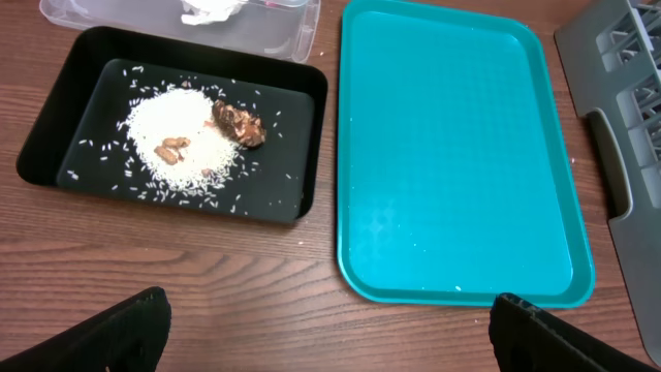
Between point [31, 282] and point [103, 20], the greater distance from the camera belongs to point [103, 20].
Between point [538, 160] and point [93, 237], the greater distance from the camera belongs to point [538, 160].
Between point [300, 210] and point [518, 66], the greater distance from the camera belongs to point [518, 66].
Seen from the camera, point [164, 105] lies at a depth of 37.6 cm.
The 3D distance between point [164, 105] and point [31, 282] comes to 21.1 cm.
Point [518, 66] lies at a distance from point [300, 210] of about 39.5 cm.
